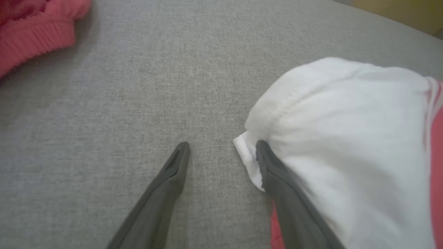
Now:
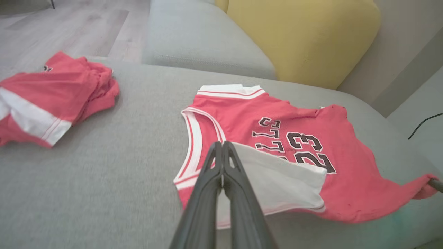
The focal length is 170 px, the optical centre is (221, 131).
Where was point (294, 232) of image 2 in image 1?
out of view
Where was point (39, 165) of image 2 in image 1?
out of view
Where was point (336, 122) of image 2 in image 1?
out of view
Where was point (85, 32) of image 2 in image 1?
out of view
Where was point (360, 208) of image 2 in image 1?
out of view
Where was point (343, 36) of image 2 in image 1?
out of view
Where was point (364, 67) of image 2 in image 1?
out of view
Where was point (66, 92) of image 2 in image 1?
out of view
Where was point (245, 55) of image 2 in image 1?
out of view
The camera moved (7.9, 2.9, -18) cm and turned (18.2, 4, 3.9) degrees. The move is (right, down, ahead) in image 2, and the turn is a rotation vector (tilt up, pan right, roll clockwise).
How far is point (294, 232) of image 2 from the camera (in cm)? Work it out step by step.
Same point in image 1: out of view, so can't triangulate
Depth by eye ≈ 23.9 cm
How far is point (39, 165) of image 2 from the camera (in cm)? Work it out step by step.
Same point in image 1: out of view, so can't triangulate
Depth by eye ≈ 20.6 cm
